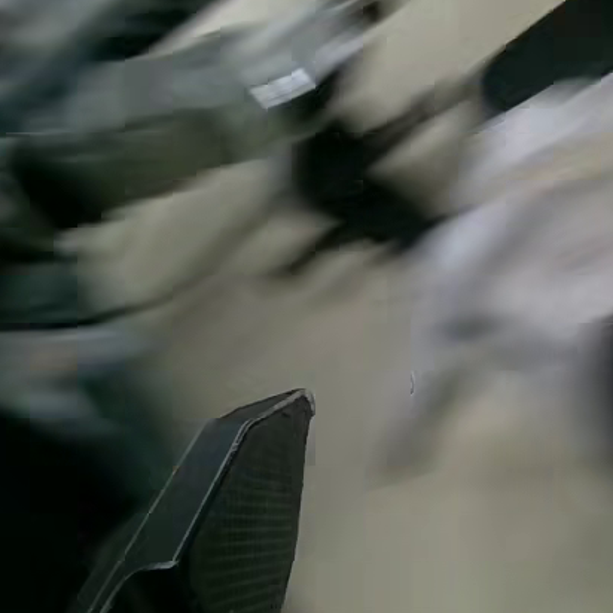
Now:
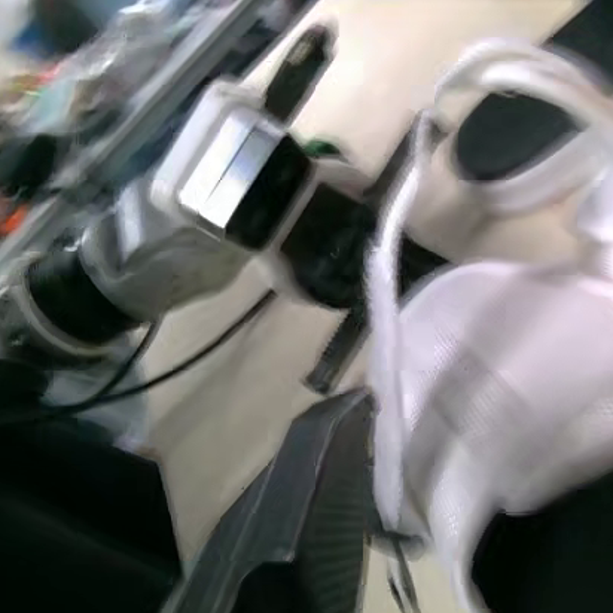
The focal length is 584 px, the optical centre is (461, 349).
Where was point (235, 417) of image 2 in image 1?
[243, 320]
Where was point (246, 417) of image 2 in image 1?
[256, 320]
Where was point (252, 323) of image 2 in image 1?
[251, 237]
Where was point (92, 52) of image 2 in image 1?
out of view
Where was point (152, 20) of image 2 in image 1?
out of view
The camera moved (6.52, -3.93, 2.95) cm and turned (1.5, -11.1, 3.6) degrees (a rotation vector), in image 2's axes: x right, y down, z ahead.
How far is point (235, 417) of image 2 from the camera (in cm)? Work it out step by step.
Same point in image 1: (243, 320)
Lens distortion: small
With the camera's turn undone = (243, 320) rotated by (-1.5, 11.1, -3.6) degrees = (364, 346)
Shift in x = 364 - 235 = 129 px
Pixels from centre = 364 - 461 = -97 px
Depth = (focal length · move right - pixels from centre · move ahead) / shift = (584 · 6.52 - (-97) · 2.95) / 129 = (3807.68 - (-286.15)) / 129 = 4093.83 / 129 = 31.7 cm
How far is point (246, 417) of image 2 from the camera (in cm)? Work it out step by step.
Same point in image 1: (256, 320)
Lens distortion: small
With the camera's turn undone = (256, 320) rotated by (-1.5, 11.1, -3.6) degrees = (376, 345)
Shift in x = 376 - 246 = 130 px
Pixels from centre = 376 - 461 = -85 px
Depth = (focal length · move right - pixels from centre · move ahead) / shift = (584 · 6.52 - (-85) · 2.95) / 130 = (3807.68 - (-250.75)) / 130 = 4058.43 / 130 = 31.2 cm
